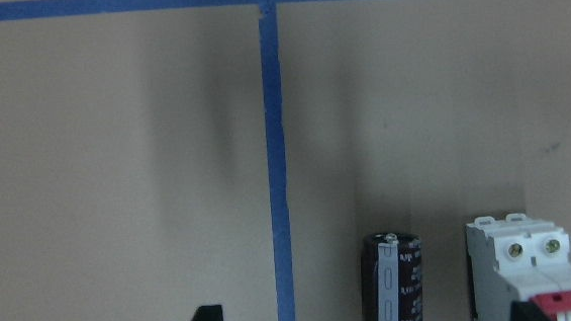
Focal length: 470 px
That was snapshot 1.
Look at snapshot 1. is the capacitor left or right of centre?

Right.

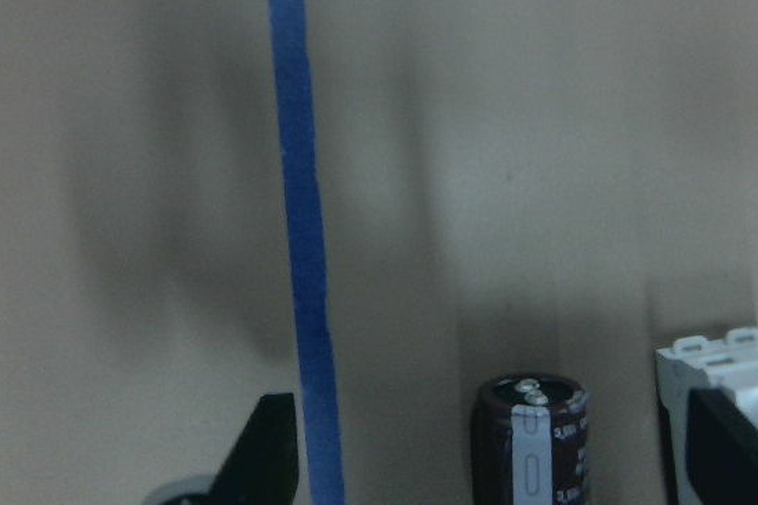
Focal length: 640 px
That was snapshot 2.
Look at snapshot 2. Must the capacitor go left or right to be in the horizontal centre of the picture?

Left.

